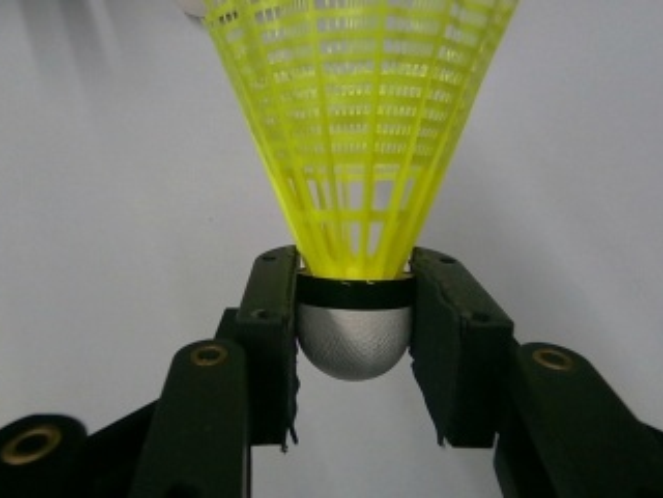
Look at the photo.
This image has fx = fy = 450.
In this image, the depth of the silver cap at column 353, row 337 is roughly 85 millimeters.
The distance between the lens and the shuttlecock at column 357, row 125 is 69 millimeters.
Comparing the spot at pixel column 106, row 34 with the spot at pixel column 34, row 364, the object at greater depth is the spot at pixel column 106, row 34.
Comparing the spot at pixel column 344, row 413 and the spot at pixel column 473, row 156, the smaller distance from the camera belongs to the spot at pixel column 344, row 413.
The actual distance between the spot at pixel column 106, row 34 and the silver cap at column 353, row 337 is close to 301 millimeters.
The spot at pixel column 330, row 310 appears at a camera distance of 85 millimeters.
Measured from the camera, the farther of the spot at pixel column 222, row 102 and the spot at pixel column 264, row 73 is the spot at pixel column 222, row 102.
